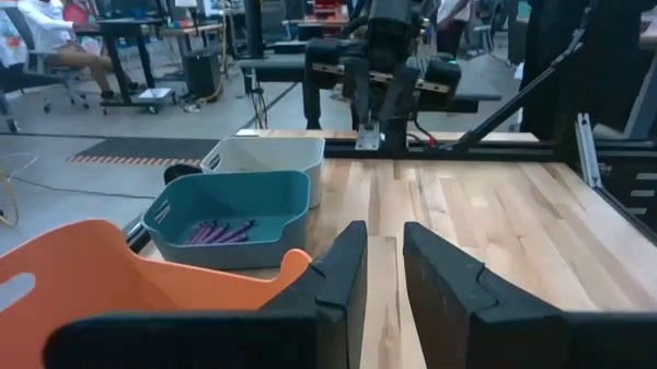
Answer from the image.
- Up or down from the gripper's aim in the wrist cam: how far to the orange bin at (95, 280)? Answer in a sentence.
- In gripper coordinates, the vertical delta from the gripper's pointing axis to the orange bin at (95, 280) is 17.0 centimeters down.
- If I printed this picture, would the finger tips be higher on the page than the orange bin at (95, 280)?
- Yes.
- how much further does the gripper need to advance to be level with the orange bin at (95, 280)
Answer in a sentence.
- Only counting the approach direction, the orange bin at (95, 280) is forward of the fingertip plane by 20.5 centimeters.
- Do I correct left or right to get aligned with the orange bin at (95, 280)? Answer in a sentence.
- For alignment with the orange bin at (95, 280), the direction of travel is left.
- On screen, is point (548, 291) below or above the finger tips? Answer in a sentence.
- Point (548, 291) appears below the finger tips in the shot.
